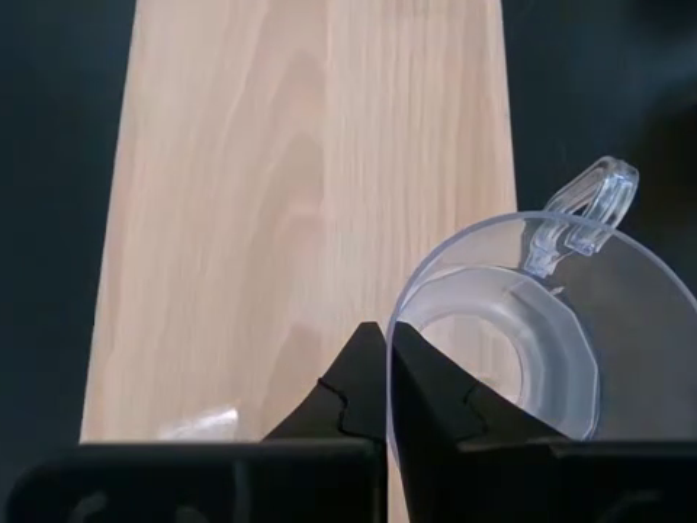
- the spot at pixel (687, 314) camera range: 12.3 cm.
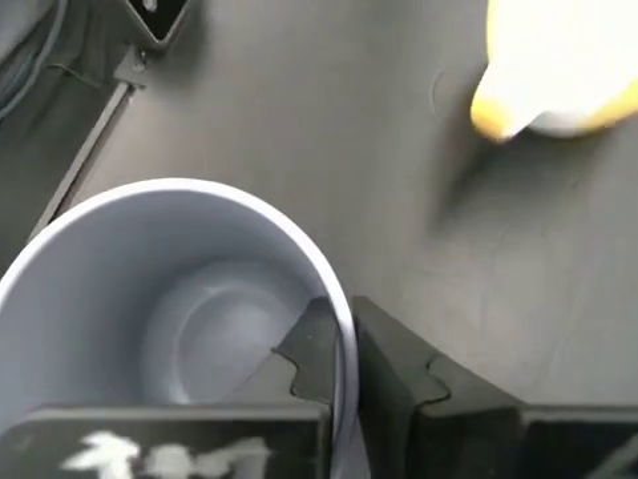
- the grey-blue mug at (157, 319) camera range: 14.8 cm.
